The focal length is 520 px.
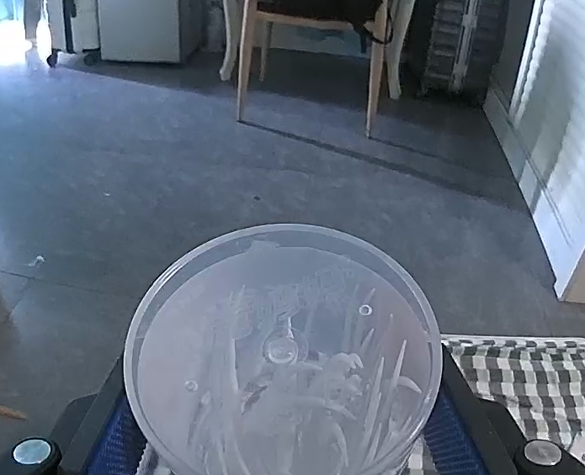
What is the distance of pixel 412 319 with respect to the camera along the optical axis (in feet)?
0.313

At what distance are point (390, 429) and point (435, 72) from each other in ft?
6.935

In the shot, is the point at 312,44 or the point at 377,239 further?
the point at 312,44

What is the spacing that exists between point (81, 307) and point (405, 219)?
2.826ft

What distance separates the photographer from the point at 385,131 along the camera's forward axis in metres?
1.801

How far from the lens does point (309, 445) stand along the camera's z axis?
0.084m

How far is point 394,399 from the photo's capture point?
0.088m

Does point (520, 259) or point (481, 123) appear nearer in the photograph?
point (520, 259)

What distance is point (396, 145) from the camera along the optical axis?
1.731m

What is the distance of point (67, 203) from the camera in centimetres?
136.5

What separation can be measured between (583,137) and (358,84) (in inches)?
45.08

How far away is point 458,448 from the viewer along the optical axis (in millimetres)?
82

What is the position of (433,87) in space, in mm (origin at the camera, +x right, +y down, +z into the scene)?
(588, -617, 2039)

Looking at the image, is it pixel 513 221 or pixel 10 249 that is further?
pixel 513 221

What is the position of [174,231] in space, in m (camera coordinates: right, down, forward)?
(-0.299, -0.014, 1.298)

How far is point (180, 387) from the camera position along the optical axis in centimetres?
8.9

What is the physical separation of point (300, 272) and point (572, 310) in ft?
4.125
